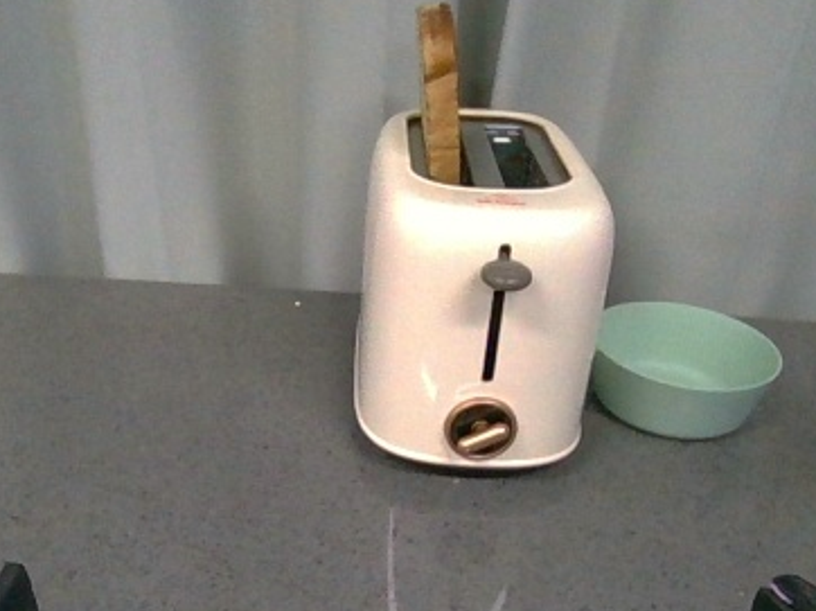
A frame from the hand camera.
**Question:** the cream toaster at (483,271) how wide
A) 126 millimetres
B) 467 millimetres
C) 302 millimetres
D) 195 millimetres
**Answer:** A

**Question:** Need depth of the cream toaster at (483,271) from the camera.
A) 214 millimetres
B) 435 millimetres
C) 884 millimetres
**Answer:** B

